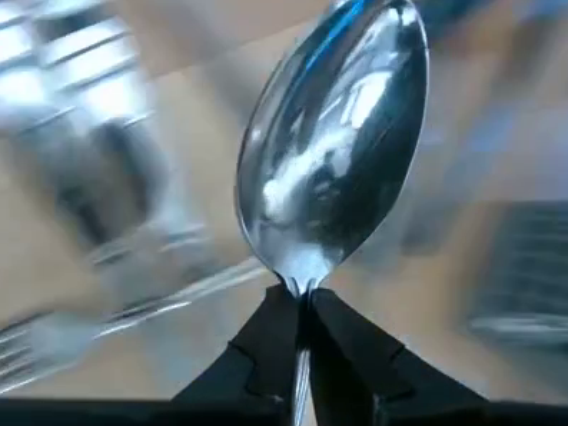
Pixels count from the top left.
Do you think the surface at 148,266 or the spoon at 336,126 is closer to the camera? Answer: the spoon at 336,126
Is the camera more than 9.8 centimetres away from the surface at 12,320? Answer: yes
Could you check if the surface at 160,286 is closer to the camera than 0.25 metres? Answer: yes
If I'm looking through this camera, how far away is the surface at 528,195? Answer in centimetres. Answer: ~30.3 centimetres
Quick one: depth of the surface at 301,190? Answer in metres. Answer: ~0.103 metres
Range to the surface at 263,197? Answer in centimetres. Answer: ~10.1 centimetres
